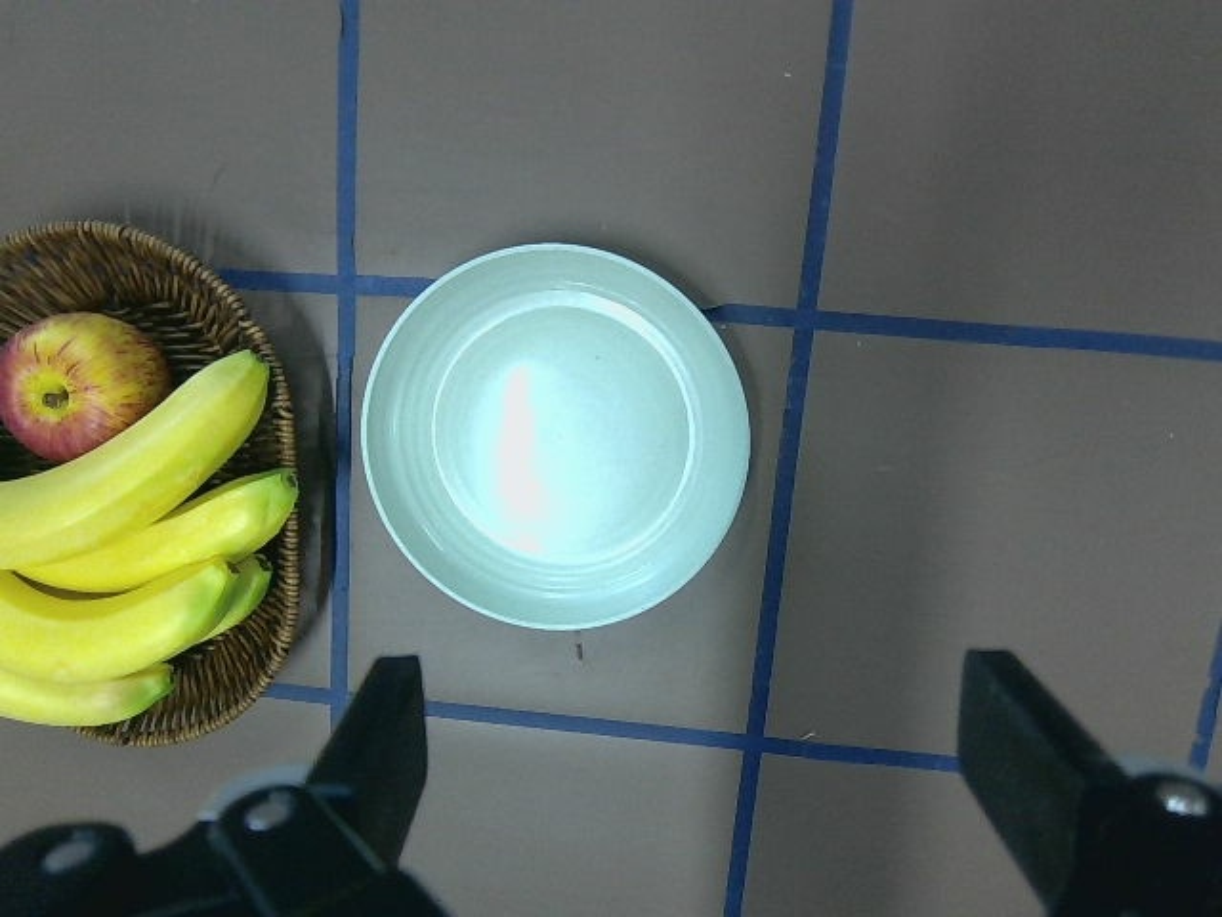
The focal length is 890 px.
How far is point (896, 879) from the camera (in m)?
0.51
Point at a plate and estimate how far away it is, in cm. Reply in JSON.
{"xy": [558, 434], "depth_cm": 46.7}
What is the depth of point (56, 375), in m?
0.41
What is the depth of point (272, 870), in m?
0.09
